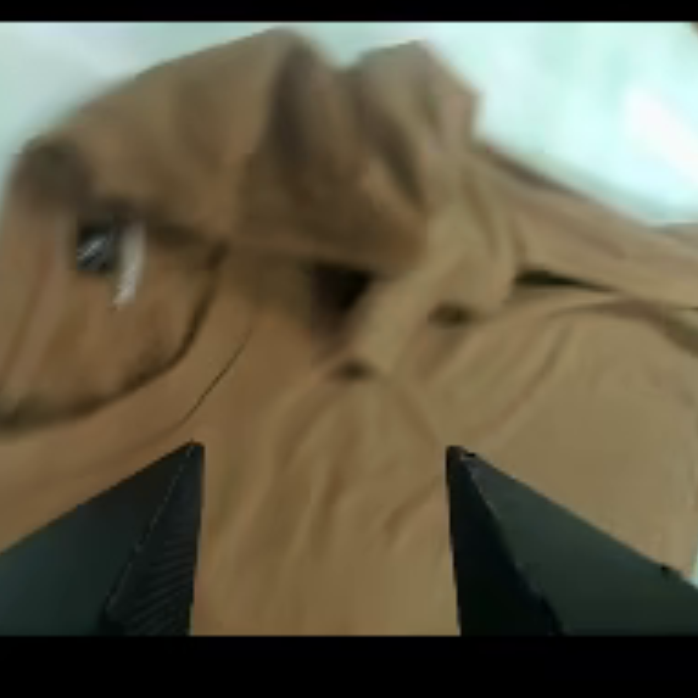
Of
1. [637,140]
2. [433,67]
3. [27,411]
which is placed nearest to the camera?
[27,411]

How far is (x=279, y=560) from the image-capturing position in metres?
0.37

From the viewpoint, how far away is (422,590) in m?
0.45

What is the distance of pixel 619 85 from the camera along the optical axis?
1.765ft

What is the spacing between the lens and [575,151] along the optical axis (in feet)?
1.68

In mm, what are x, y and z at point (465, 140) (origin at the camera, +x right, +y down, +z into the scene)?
(56, -99, 419)

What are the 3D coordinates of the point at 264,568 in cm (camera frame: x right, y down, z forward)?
(-3.5, 9.2, 36.6)

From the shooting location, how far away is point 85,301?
0.29m

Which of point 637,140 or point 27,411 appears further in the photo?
point 637,140

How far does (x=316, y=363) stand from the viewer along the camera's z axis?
372 mm

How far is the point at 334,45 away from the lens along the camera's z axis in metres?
0.36

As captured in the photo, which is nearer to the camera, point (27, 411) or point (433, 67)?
point (27, 411)

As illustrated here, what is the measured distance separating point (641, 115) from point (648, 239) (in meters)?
0.08

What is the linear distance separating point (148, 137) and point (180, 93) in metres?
0.02

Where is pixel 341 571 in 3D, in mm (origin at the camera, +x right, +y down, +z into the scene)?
(-3, 102, 401)

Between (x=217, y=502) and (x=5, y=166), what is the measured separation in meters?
0.15

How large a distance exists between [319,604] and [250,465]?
0.270ft

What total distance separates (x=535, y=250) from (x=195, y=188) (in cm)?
23.6

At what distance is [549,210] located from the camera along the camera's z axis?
0.48 m

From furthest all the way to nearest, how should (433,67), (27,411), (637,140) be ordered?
(637,140) > (433,67) > (27,411)

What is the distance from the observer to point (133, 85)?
28.7 centimetres

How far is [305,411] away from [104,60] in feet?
0.53
